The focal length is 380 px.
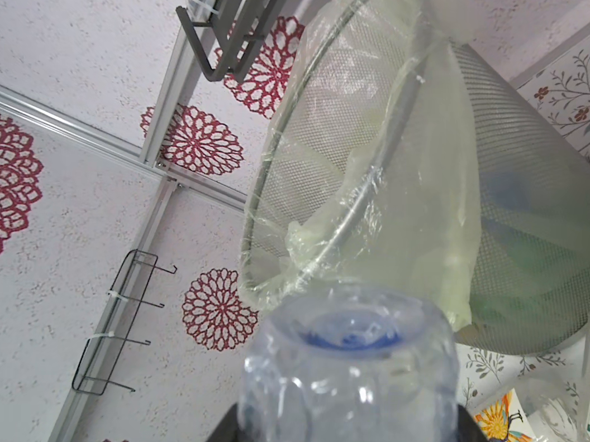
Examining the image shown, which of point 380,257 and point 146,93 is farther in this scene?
point 146,93

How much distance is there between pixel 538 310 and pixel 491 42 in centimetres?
38.4

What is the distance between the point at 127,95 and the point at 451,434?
2.613ft

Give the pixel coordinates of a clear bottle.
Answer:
(347,350)

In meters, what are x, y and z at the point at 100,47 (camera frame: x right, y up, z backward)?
(-0.313, 0.269, -0.667)

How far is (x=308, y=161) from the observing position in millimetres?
422

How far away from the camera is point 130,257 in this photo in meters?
0.799

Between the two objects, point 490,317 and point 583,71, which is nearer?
point 490,317

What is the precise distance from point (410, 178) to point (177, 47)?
20.10 inches

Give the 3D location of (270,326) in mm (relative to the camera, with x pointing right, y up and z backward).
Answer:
(-5, -23, -89)

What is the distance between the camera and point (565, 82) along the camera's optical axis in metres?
0.416

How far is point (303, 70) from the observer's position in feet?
1.293

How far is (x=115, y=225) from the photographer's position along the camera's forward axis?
831mm

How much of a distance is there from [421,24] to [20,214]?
0.807 metres

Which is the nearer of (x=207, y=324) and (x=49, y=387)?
(x=49, y=387)

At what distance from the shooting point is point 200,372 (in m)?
0.805

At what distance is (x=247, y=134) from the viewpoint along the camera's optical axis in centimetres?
77.2

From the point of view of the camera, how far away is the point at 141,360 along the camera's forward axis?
2.514 feet
